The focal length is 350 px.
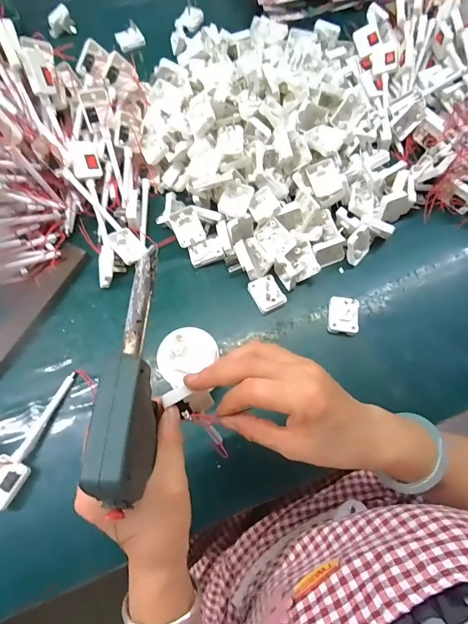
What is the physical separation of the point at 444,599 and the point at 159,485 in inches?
7.24

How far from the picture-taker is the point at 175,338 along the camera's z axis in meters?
0.39

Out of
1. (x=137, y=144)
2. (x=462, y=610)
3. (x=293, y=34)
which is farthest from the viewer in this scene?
(x=293, y=34)

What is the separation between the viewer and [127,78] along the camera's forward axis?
1.637 ft

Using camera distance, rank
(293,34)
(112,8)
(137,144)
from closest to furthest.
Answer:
1. (137,144)
2. (293,34)
3. (112,8)

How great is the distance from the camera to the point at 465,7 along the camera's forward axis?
65.0 cm

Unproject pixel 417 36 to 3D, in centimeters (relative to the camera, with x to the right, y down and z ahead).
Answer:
(29.9, -45.0, 57.7)

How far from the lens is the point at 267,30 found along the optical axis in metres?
0.62

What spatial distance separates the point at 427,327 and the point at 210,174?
0.35 metres

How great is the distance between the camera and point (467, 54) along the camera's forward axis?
1.782 feet

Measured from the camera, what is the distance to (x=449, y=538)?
23.3cm

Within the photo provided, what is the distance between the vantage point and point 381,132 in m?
0.56

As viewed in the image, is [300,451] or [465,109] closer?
[300,451]

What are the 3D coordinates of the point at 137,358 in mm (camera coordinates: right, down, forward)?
(-64, 30, 234)

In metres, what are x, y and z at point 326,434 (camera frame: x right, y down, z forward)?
(0.067, 0.089, 0.256)

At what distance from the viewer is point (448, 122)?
54.9 cm

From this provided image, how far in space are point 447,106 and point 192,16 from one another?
50.2cm

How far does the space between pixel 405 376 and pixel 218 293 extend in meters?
0.26

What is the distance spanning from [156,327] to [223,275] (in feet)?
0.38

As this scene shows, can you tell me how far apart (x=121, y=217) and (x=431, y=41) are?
58.5 centimetres

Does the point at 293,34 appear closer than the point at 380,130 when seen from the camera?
No

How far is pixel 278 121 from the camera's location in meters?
0.50

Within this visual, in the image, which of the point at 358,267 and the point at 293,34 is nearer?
the point at 358,267
